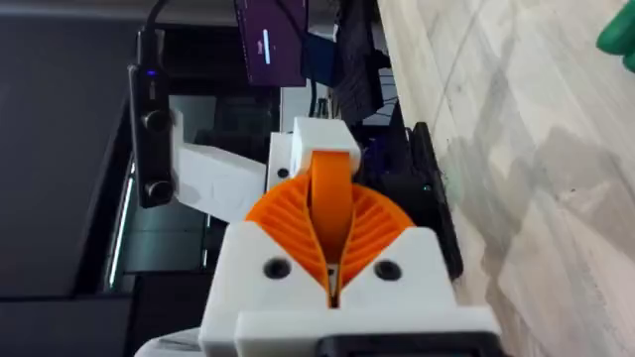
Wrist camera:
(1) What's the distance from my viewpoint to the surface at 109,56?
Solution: Its depth is about 3135mm.
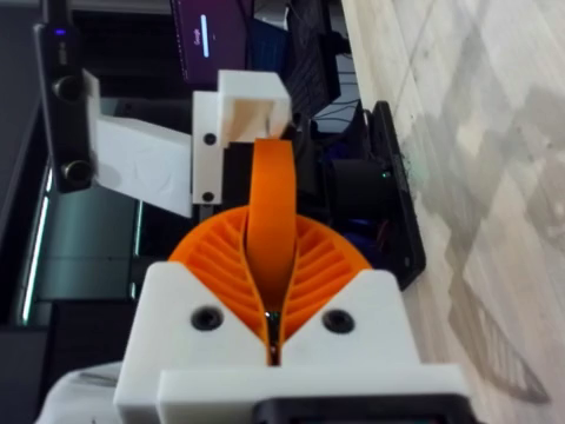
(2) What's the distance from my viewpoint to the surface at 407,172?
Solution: Its depth is about 440mm.
